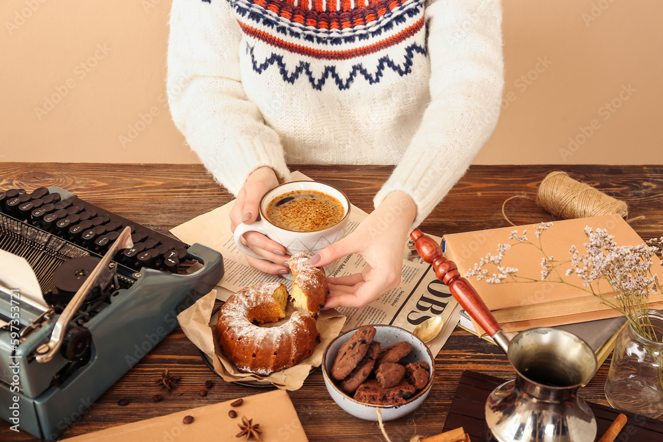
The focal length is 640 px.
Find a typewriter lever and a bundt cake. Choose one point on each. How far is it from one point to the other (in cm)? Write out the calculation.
Typewriter lever: at (79, 298), depth ≈ 59.8 cm
Bundt cake: at (264, 339), depth ≈ 65.0 cm
Gap in the image plane ≈ 17.4 cm
Depth gap = 65.0 − 59.8 = 5.2 cm
Distance = √(gap in the image plane² + depth gap²) = √(17.4² + 5.2²) = 18.2 cm
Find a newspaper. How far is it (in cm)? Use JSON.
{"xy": [379, 311], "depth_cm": 73.8}
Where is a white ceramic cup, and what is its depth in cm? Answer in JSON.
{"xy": [290, 235], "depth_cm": 73.1}
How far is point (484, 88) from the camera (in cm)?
88.0
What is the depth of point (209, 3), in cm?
94.1
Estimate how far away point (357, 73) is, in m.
0.97
